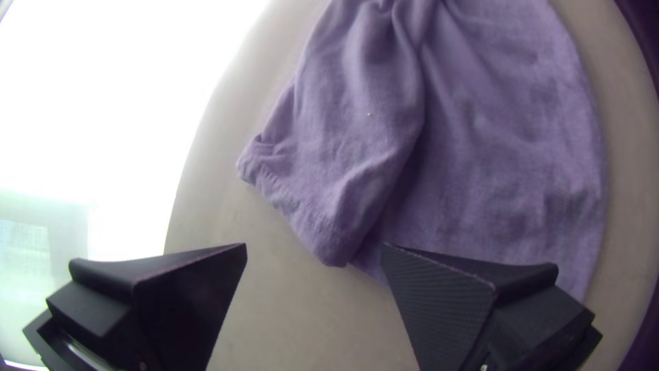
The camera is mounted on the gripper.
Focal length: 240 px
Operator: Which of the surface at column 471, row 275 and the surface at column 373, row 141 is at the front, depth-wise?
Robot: the surface at column 471, row 275
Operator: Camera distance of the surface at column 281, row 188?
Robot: 17.7 centimeters
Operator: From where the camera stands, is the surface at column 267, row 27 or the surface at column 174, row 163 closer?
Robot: the surface at column 267, row 27
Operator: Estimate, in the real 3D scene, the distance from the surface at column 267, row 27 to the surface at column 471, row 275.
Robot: 31.9 centimeters
